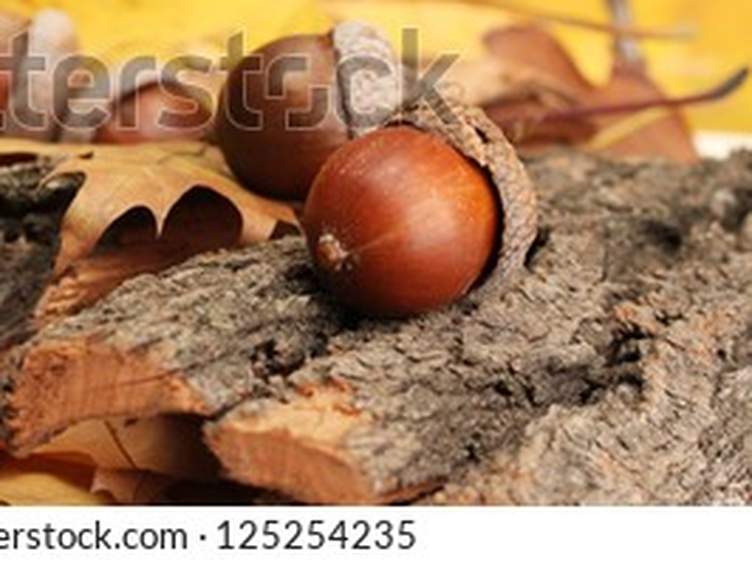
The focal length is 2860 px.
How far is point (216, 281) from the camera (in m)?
0.271
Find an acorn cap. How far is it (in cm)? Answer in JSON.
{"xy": [496, 171], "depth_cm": 27.0}
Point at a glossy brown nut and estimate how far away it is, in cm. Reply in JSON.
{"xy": [400, 224], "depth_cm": 26.5}
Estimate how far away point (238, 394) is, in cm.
25.6
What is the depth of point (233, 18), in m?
0.368
